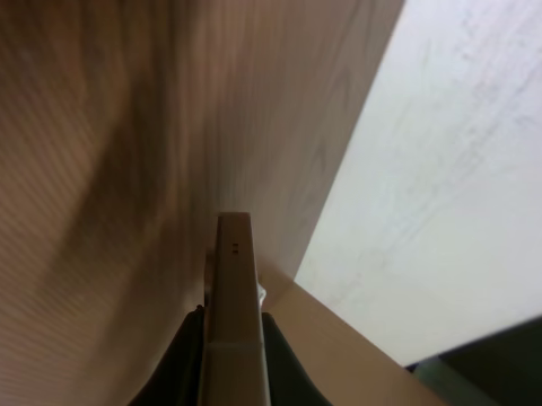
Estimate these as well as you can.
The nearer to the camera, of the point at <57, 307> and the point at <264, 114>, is the point at <57, 307>.
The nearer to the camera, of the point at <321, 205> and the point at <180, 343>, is the point at <180, 343>.
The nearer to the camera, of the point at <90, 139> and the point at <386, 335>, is the point at <90, 139>.
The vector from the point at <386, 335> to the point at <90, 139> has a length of 93 centimetres.
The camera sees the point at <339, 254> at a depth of 82 centimetres.
